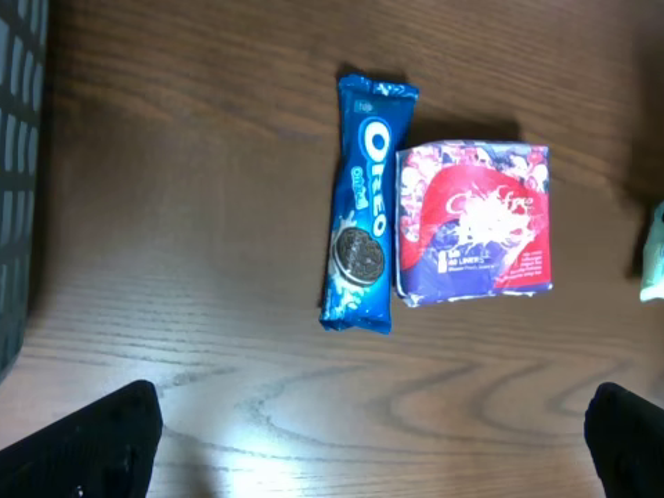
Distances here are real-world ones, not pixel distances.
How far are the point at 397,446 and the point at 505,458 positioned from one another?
0.12 m

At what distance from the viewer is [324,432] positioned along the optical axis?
1.251 feet

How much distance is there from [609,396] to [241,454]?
13.28 inches

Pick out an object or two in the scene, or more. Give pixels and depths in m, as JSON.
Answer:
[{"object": "red-and-purple packet", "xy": [473, 220], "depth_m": 0.329}, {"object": "cookie pack", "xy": [365, 201], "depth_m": 0.336}]

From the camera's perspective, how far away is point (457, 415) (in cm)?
41.3

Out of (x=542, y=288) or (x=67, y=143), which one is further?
(x=542, y=288)

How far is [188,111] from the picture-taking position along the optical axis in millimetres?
331

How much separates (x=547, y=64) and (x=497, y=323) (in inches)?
9.72

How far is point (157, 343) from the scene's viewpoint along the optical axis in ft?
1.12

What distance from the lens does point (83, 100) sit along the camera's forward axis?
12.36 inches

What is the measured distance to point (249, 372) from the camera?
360mm

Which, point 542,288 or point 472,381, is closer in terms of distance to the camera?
point 542,288

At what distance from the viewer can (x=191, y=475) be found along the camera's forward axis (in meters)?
0.36

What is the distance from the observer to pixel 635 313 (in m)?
0.46

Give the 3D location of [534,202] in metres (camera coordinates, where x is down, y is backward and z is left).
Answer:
(-0.037, -0.341, -0.160)

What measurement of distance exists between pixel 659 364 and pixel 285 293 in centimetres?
43.3

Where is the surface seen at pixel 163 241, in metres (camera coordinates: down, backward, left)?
(-0.005, -0.335, 0.120)

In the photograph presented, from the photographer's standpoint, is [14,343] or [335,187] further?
[335,187]
